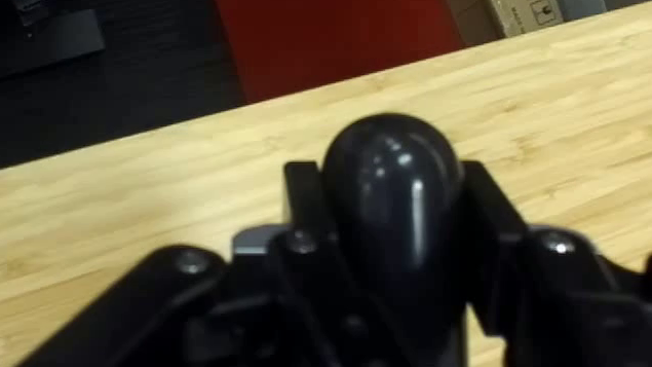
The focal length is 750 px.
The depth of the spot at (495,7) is 142.2 centimetres.
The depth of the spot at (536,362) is 13.0 centimetres.
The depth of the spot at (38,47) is 120.1 centimetres.
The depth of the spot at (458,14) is 153.4 centimetres.
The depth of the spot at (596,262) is 13.0 centimetres.
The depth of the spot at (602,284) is 12.0 centimetres.
